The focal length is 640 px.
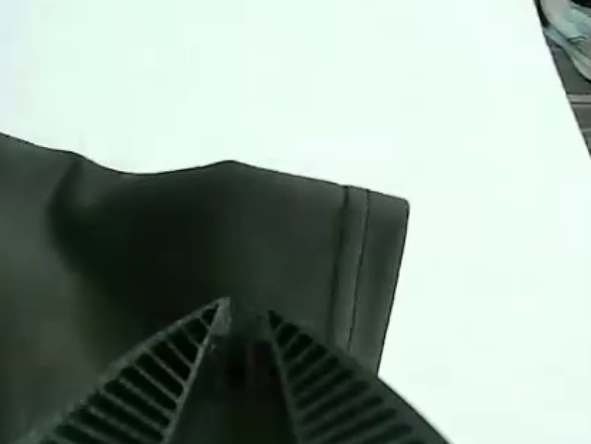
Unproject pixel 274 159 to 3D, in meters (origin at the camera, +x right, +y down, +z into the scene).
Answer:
(-0.011, -0.032, 0.331)

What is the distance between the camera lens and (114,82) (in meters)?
0.316

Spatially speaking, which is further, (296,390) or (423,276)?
(423,276)

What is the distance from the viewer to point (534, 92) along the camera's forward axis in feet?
1.374

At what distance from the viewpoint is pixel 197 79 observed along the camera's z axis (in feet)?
1.092

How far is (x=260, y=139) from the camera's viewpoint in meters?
0.333

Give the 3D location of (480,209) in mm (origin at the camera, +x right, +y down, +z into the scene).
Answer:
(104, -7, 365)

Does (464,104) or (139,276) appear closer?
(139,276)

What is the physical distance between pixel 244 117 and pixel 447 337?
153 millimetres

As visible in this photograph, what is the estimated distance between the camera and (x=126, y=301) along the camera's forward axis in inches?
9.52

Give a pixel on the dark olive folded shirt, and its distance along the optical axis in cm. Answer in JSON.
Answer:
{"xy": [27, 257], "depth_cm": 24.6}

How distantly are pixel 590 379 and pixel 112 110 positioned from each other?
284 millimetres

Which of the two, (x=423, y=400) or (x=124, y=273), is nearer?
(x=124, y=273)

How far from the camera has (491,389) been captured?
1.064 feet

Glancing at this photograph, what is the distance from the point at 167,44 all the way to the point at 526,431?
0.876 ft

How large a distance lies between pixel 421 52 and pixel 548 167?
10.5 cm

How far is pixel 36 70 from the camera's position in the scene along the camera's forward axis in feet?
0.996

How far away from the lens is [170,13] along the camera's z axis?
34.3 centimetres
